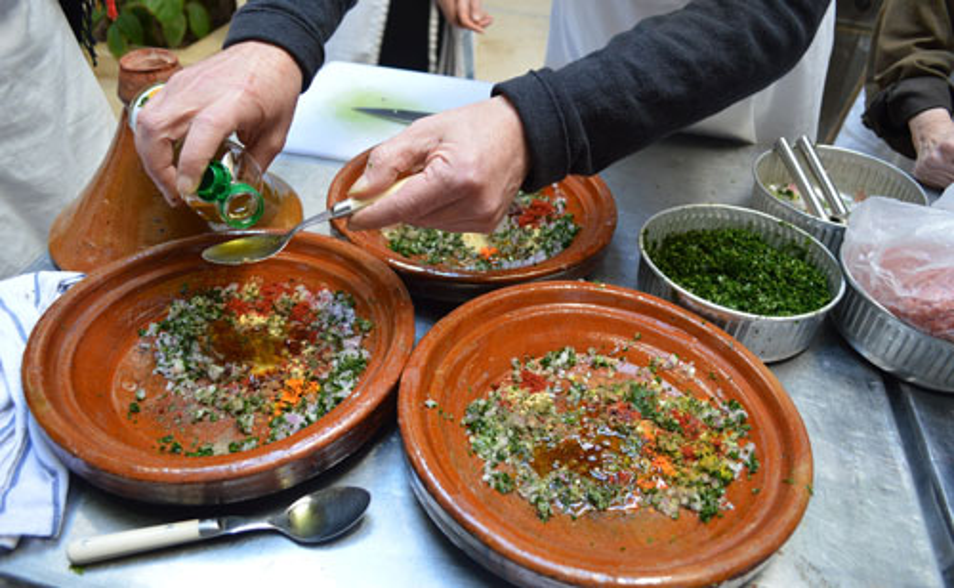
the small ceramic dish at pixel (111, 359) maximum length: 28 cm
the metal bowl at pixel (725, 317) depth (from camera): 63 cm
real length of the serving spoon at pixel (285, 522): 20 cm
